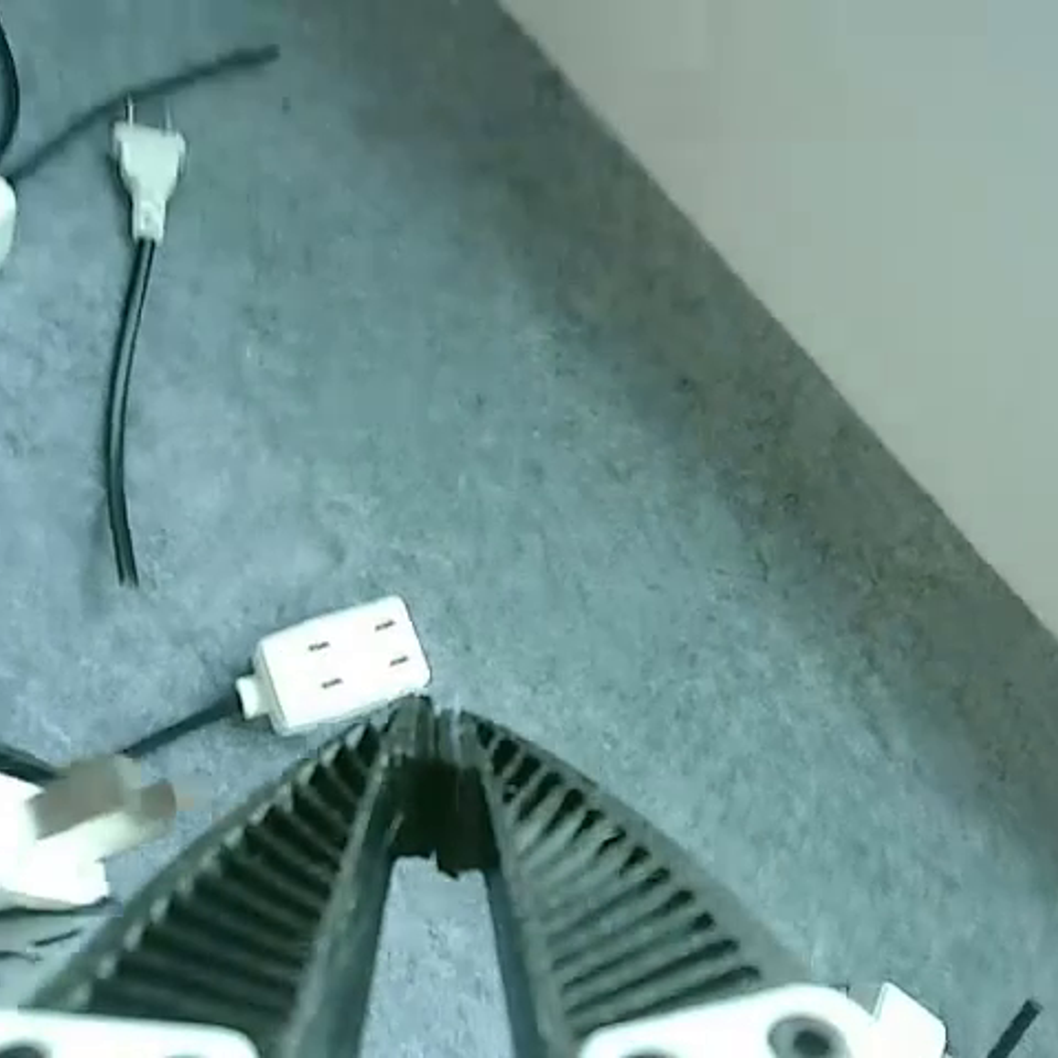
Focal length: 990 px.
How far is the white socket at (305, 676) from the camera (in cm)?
29.2
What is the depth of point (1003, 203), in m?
0.374
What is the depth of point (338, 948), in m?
0.083
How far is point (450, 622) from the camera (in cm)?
34.2
